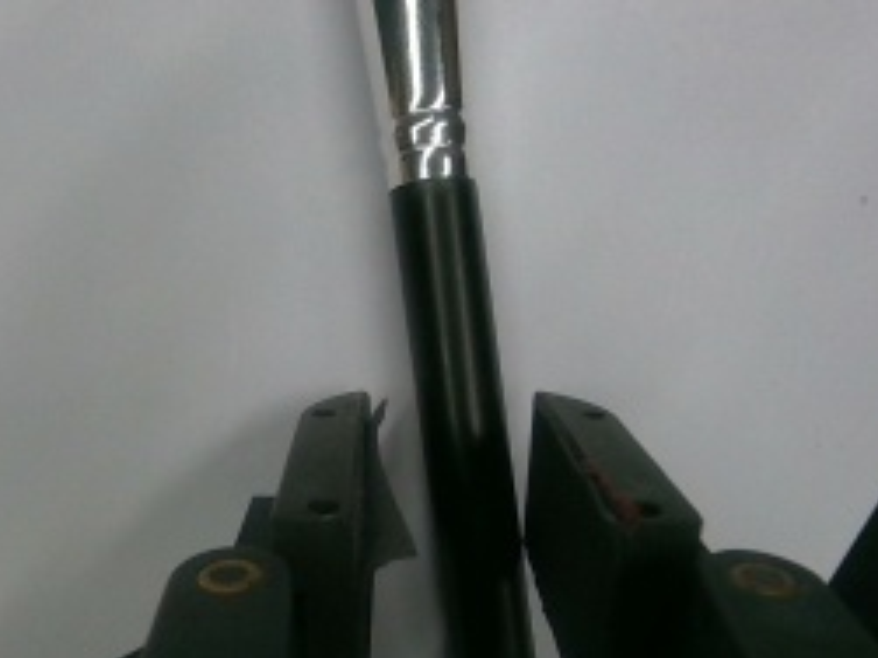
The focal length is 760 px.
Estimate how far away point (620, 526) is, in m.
0.070
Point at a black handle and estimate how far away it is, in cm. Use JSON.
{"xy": [435, 208], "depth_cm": 8.9}
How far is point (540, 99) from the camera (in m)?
0.116
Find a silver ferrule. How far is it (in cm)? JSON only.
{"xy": [400, 61], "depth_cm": 9.0}
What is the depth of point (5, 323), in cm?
10.3
